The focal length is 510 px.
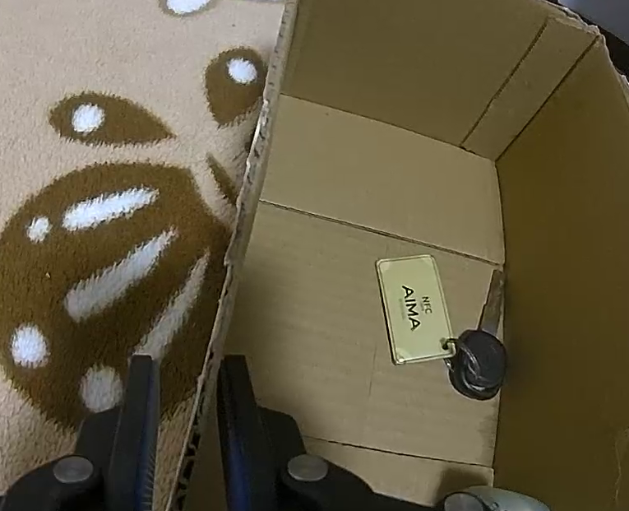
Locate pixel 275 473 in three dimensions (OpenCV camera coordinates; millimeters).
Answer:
(-5, 36, 80)

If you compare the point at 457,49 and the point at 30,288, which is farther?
the point at 457,49

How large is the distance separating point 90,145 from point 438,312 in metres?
0.178

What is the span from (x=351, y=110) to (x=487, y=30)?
0.283ft

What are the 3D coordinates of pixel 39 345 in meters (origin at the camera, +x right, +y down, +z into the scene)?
(-0.104, 0.036, 0.173)

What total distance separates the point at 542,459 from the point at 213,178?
18.6 cm

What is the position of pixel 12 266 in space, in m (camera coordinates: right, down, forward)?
(-0.123, 0.005, 0.183)

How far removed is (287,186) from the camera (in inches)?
9.13

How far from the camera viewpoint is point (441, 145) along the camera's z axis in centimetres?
26.9

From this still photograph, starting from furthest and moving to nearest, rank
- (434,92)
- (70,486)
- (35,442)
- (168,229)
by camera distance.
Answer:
(434,92), (168,229), (35,442), (70,486)

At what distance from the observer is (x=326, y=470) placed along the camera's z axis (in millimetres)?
80

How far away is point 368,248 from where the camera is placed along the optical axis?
0.230 metres

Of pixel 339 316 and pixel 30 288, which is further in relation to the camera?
pixel 339 316

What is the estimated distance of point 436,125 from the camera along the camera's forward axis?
261 millimetres

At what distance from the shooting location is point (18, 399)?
0.162 m

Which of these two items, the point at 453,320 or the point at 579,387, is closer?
the point at 579,387

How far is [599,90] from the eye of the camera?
0.185 meters

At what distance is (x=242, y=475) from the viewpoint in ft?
0.258

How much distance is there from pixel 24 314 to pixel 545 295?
0.218 meters

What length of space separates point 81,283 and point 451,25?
0.193 m

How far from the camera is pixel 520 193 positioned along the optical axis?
24.4cm

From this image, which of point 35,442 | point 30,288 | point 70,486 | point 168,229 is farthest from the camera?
point 168,229

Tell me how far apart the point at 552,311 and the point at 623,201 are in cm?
5.6
